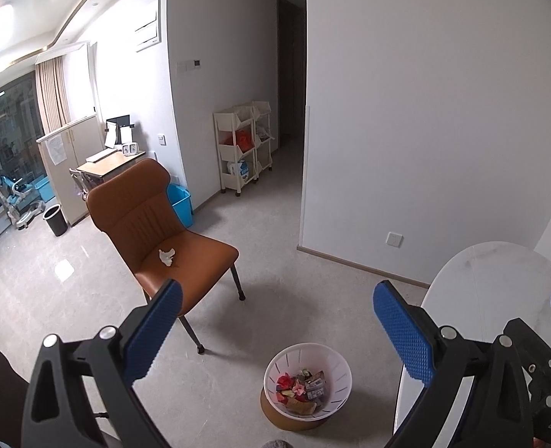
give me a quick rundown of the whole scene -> It's an indoor room with a pale speckled floor and plain light walls, seen past two black and blue gripper fingers. A brown chair with a crumpled white wad on its seat stands left of centre, with a bin of rubbish on the floor in front. Further back there are white shelf carts, a desk and a window with a curtain.
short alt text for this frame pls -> Gripper view of an office room
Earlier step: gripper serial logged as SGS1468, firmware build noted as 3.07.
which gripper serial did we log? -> The logged gripper serial was SGS1468.
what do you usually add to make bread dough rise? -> Yeast
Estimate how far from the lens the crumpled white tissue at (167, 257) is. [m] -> 1.05
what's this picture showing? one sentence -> A gripper with blue-padded fingers is pointed at a room with a brown chair, a round bin holding some rubbish, and a white table at the right.
